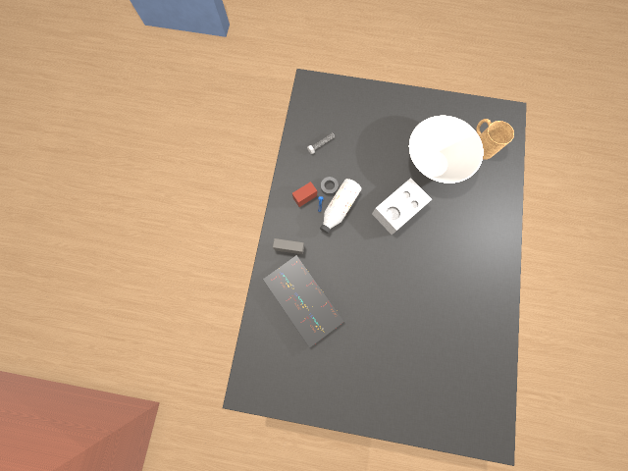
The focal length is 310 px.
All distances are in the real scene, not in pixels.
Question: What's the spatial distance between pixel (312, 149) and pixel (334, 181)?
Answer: 12.1 cm

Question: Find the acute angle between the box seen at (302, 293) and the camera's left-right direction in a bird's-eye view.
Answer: 54°

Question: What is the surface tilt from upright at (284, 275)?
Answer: 90°

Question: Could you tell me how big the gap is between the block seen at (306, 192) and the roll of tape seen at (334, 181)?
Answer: 2.0 cm

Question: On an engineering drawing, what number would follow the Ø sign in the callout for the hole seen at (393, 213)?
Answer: 4.0 cm

